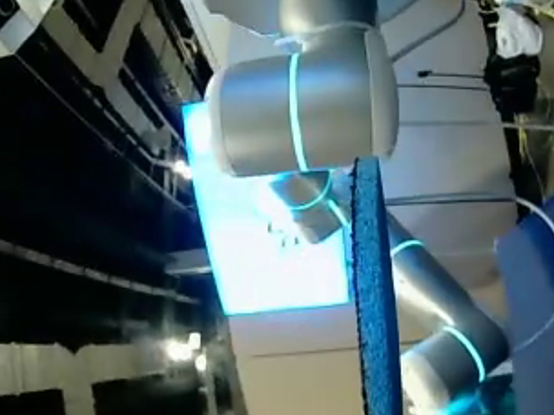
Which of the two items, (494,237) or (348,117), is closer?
(348,117)

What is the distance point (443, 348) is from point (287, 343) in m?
1.83

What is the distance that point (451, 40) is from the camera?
2.34m

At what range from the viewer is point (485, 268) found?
201.6 cm

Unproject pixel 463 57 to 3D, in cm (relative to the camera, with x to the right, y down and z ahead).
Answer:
(118.3, -109.6, 230.0)

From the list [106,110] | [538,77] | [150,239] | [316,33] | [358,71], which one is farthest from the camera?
[150,239]

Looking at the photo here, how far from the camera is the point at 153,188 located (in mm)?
5956

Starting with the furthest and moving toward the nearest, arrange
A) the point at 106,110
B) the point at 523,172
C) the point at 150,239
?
1. the point at 150,239
2. the point at 106,110
3. the point at 523,172

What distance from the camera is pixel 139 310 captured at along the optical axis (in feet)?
16.97

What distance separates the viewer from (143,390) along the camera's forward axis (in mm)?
4792

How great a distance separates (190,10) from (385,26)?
1589 millimetres

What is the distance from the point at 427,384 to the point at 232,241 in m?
1.41

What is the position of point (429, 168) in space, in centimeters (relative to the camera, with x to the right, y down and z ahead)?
(89.5, -25.5, 218.5)

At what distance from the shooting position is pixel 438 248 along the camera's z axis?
2.09 meters

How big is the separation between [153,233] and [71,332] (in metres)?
2.17

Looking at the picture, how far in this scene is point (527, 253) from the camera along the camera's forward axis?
0.75 m

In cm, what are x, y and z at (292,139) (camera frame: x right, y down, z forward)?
(1.2, -6.0, 33.8)

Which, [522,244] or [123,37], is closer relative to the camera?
[522,244]

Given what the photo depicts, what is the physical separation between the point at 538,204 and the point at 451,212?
0.55 metres

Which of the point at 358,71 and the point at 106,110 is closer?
the point at 358,71

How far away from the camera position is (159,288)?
569.6cm

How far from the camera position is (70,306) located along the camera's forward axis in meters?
4.00

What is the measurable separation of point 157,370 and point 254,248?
4.33m
